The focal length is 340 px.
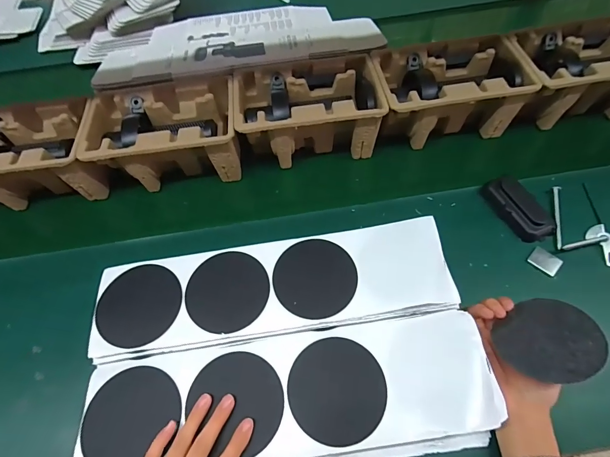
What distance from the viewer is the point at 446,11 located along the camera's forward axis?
886 mm

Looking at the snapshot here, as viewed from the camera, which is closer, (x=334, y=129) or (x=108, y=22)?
(x=334, y=129)

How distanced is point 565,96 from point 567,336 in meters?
0.398

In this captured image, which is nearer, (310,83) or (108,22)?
(310,83)

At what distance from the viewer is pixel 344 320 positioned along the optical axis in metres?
0.368

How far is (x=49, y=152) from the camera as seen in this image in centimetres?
50.9

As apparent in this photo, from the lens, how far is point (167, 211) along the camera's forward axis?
1.935 feet

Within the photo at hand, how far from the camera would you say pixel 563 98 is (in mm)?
542

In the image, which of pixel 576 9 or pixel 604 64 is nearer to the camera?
pixel 604 64

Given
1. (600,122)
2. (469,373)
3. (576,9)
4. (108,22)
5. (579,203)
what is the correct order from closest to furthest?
1. (469,373)
2. (579,203)
3. (600,122)
4. (108,22)
5. (576,9)

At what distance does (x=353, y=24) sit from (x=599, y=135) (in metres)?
0.509

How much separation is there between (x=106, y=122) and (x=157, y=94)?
0.094 meters

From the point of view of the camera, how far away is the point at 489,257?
473 millimetres

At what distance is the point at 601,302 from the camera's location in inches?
17.43

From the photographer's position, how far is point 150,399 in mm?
339

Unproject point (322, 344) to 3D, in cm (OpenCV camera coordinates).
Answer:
(1.9, 12.2, 35.5)

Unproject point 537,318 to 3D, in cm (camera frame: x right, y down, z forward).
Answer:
(25.4, 9.8, 37.1)

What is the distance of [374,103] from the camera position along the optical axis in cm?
51.8

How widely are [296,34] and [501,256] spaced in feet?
1.675

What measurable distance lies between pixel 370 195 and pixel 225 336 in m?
0.401

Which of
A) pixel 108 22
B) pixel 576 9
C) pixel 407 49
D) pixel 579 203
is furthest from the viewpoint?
pixel 576 9

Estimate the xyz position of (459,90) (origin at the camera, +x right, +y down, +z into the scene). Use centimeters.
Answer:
(22.7, -20.3, 49.8)

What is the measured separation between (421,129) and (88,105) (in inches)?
21.04
